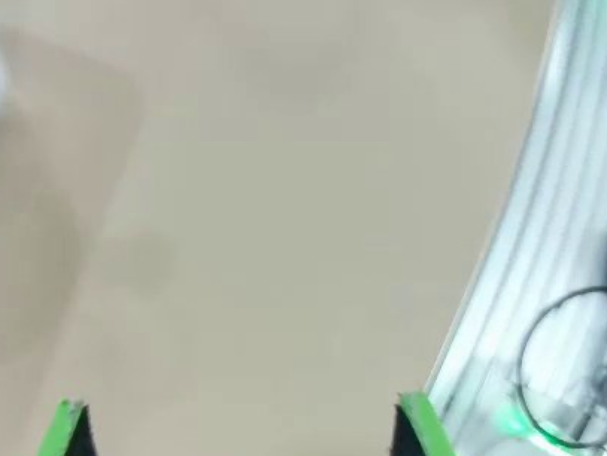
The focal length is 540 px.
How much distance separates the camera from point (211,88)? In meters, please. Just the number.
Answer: 0.387
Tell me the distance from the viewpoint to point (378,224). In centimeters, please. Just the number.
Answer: 40.2
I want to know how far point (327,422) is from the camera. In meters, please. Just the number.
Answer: 0.391
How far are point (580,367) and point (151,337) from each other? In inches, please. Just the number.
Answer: 20.2
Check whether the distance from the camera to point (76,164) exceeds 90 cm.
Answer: No.
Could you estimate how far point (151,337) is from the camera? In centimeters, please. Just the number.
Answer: 37.3
